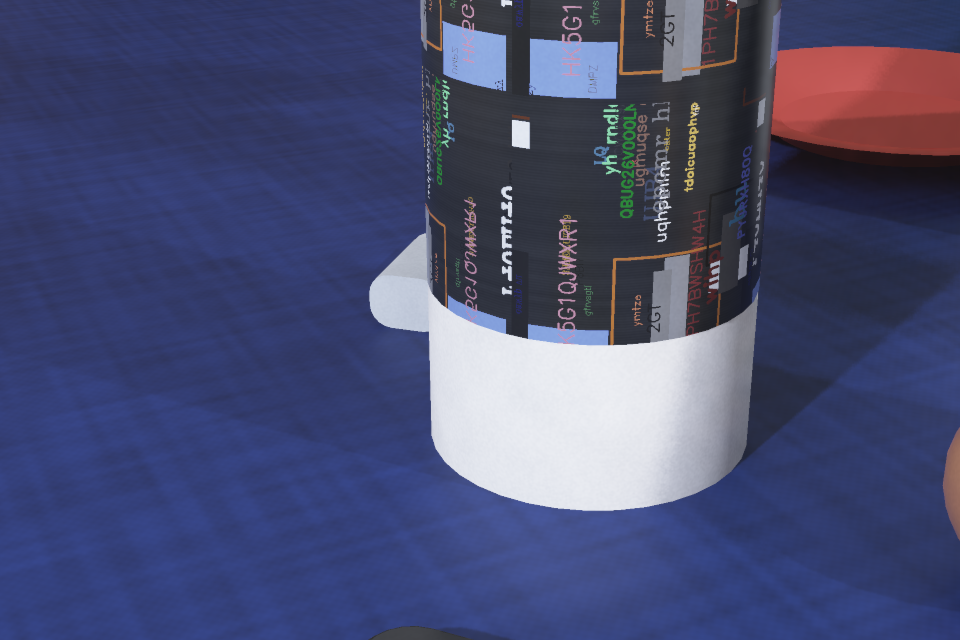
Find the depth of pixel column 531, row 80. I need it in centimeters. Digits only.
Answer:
27.8
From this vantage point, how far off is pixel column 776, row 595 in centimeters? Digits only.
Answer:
28.6
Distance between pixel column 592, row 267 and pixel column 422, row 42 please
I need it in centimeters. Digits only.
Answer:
6.1
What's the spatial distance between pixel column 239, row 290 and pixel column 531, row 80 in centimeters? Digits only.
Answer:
17.4
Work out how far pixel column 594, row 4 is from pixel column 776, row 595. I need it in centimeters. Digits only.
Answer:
12.1
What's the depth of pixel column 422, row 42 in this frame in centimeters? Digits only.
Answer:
30.5
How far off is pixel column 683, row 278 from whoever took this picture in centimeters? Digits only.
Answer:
29.6
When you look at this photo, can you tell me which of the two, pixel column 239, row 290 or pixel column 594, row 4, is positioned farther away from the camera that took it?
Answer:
pixel column 239, row 290
